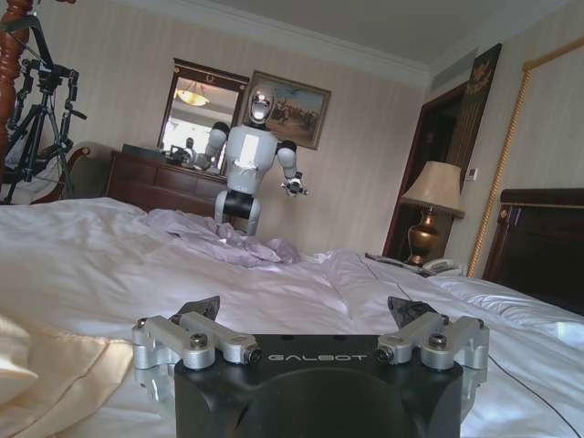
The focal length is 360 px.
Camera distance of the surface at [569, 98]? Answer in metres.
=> It's 1.773 m away.
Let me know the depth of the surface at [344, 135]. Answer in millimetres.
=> The surface at [344, 135] sits about 3658 mm away.
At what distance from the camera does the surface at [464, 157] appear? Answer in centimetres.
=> 260.7 cm or so.
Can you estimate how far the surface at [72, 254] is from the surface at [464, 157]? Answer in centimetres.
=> Estimated: 260.7 cm.
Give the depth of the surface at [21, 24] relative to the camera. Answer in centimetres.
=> 118.7 cm or so.
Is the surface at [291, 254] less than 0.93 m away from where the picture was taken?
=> no
